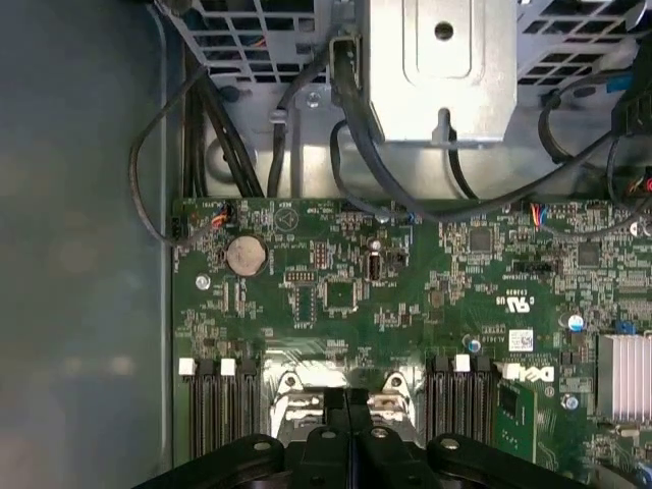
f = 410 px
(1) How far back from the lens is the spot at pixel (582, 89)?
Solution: 220 millimetres.
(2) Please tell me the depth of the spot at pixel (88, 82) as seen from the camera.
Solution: 136 millimetres.
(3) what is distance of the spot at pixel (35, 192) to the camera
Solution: 108 millimetres.
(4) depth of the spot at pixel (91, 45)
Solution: 137 millimetres.
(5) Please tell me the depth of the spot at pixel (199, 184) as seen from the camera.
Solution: 225 millimetres.
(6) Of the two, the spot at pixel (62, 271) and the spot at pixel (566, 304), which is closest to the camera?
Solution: The spot at pixel (62, 271).
